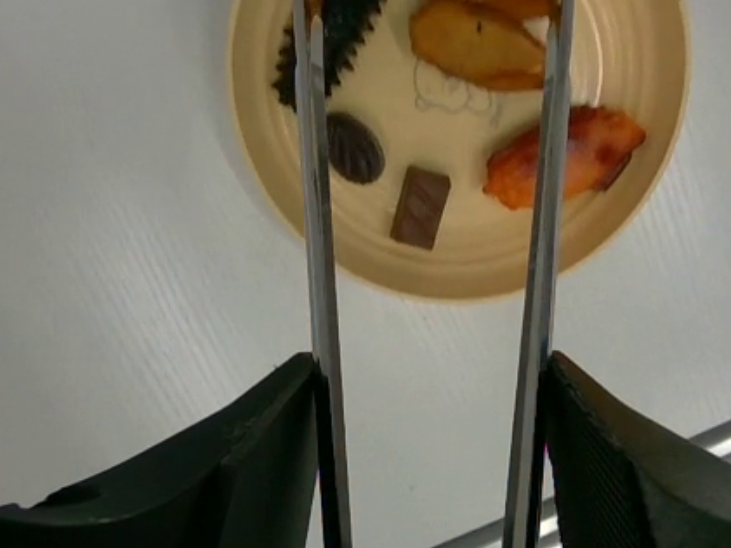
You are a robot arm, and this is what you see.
In terms of distance to the camera, between the yellow-orange plate @ <655, 54> and point <360, 345> the larger belongs to point <360, 345>.
Point <651, 127> sits 302 mm from the camera.
The z-distance from the camera to the food @ <476, 28> is 283 mm.
The 3D distance between the food @ <476, 28> and the yellow-orange plate @ <655, 54> comes to 85 mm.
From the look of it, point <674, 401> is 359 mm from the camera.
Of point <591, 323> and point <450, 23>, the more distant from the viewpoint is point <591, 323>.
The range from the camera to point <370, 309> is 342 mm.
The estimated depth of point <660, 306> from the camera is 343 mm.
